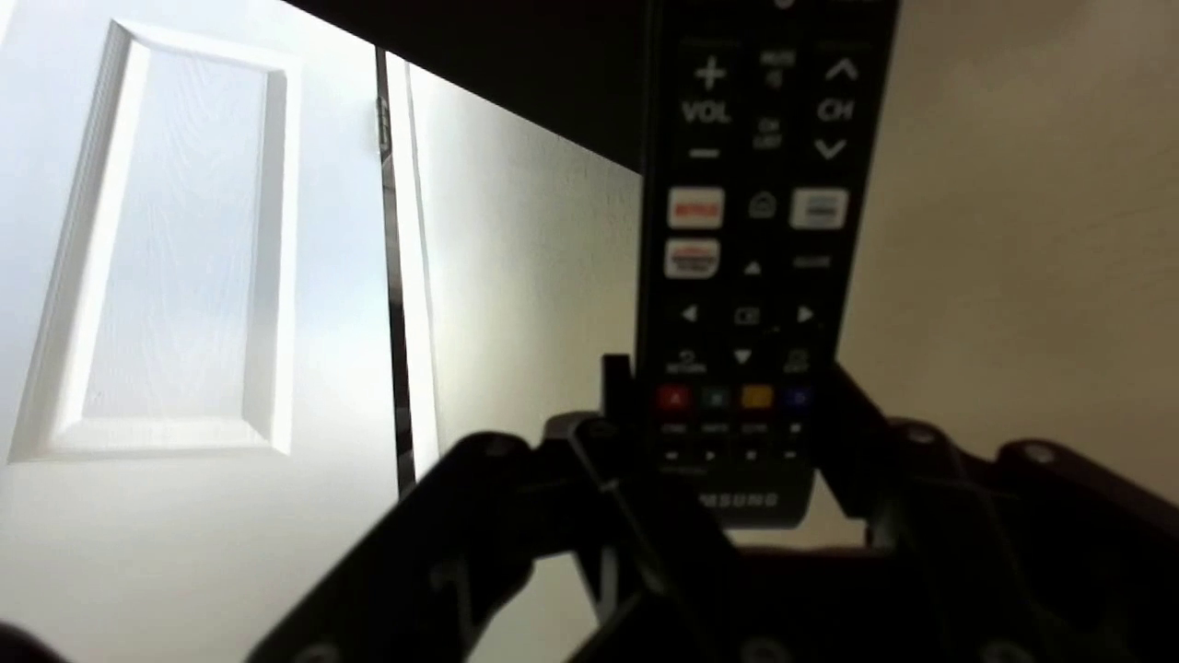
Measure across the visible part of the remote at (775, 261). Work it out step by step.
Physical size: about 4.3 cm
Edge pixels: (640, 255), (850, 265)
Size in the image = sqrt((850 - 640)^2 + (265 - 255)^2) = 210 px
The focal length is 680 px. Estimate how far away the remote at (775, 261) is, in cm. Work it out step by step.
Depth = focal length * physical size / size in the image = 680 * 4.3 / 210 = 13.9 cm
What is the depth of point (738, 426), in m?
0.154
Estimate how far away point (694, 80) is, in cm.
12.3
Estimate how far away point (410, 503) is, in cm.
10.4
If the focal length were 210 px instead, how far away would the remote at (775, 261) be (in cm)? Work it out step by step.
Depth = focal length * physical size / size in the image = 210 * 4.3 / 210 = 4.3 cm
